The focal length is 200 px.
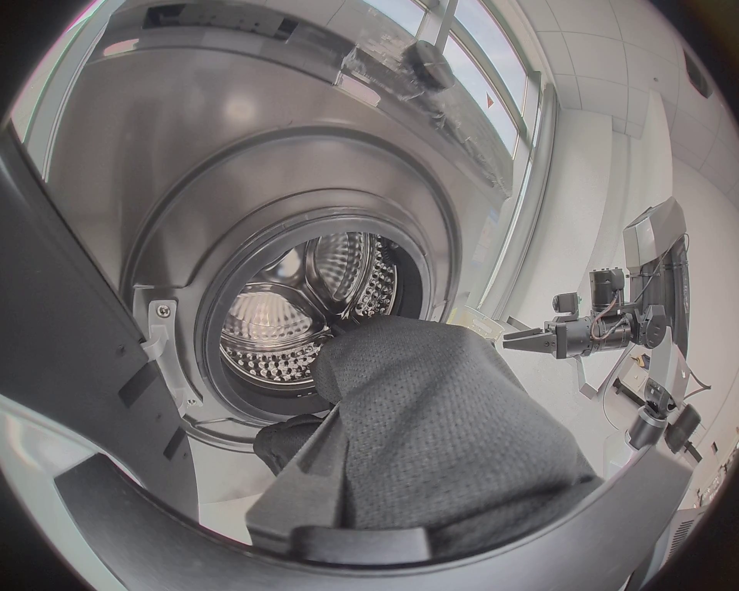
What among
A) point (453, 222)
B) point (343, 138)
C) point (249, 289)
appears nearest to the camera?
point (343, 138)

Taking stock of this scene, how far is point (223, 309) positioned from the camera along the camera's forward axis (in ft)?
0.47

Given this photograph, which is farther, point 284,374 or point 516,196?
point 516,196

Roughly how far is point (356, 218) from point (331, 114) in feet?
0.30

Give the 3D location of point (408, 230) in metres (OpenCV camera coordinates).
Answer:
(0.045, -0.076, 0.227)

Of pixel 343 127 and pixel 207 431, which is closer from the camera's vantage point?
pixel 343 127

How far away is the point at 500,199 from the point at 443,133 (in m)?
0.21

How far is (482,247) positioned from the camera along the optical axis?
1.129ft

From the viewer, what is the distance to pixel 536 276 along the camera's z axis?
178.6cm

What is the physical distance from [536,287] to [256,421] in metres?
2.55

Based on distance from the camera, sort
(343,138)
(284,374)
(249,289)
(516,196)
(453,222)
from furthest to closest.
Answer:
(516,196)
(249,289)
(284,374)
(453,222)
(343,138)

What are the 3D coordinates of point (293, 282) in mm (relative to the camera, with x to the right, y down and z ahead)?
(-188, -30, 469)

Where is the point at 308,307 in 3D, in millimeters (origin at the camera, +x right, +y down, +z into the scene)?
(-169, 35, 529)

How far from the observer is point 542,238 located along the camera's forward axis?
65.90 inches

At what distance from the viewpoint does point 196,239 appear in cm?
11.2

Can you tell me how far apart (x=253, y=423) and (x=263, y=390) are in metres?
0.06

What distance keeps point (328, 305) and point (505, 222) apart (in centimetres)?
188.8

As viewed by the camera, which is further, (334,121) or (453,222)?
(453,222)

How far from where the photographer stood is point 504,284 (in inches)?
71.71

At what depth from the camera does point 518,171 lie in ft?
4.70

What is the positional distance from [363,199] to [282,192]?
2.95 inches

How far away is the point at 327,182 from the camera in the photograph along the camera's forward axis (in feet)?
0.50

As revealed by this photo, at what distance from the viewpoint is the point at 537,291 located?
70.86 inches
